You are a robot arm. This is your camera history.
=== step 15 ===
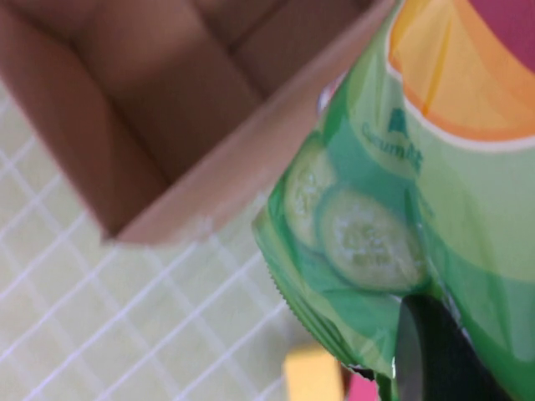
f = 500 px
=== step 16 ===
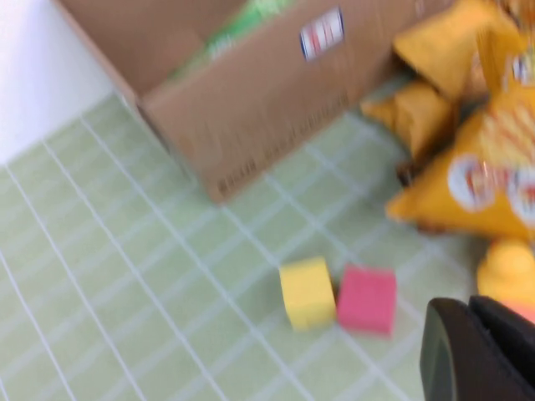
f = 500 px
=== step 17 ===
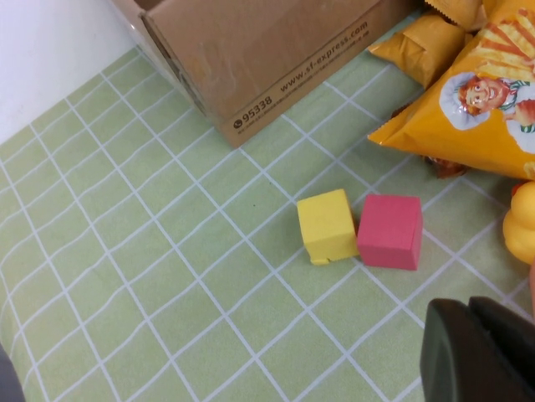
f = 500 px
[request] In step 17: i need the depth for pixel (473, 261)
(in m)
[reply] 0.332
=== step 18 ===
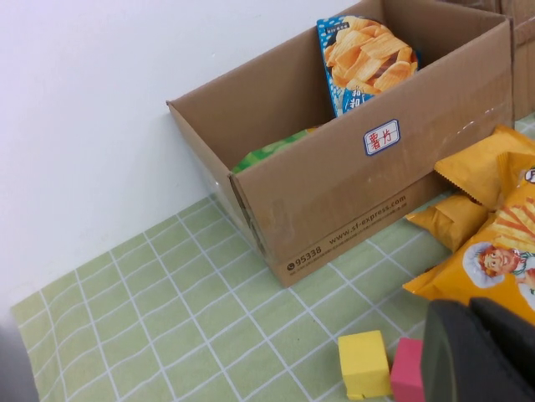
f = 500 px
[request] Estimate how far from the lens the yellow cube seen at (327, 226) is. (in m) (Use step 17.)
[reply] 0.340
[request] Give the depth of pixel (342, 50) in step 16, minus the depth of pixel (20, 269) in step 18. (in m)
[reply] -0.212
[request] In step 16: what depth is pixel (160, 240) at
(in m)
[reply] 0.459
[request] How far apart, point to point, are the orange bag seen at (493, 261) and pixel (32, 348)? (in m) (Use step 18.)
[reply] 0.496
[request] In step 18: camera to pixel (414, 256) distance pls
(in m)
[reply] 0.495
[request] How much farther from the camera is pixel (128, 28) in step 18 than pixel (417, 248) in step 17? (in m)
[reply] 0.206
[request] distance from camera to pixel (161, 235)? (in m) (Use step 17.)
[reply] 0.428
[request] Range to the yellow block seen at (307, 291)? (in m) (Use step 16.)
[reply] 0.360
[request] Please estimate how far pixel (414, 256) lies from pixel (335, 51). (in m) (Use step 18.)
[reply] 0.242
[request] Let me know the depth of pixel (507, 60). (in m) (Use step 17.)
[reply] 0.283
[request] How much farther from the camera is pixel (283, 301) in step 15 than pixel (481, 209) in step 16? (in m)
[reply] 0.065
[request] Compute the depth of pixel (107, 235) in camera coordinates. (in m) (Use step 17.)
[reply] 0.448
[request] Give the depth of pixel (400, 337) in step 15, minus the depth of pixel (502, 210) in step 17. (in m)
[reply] -0.230
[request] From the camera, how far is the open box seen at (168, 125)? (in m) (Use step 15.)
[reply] 0.401
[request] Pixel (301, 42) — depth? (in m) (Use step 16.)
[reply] 0.370
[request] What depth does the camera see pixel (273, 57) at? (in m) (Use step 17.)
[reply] 0.394
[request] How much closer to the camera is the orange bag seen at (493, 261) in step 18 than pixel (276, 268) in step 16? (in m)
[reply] 0.065
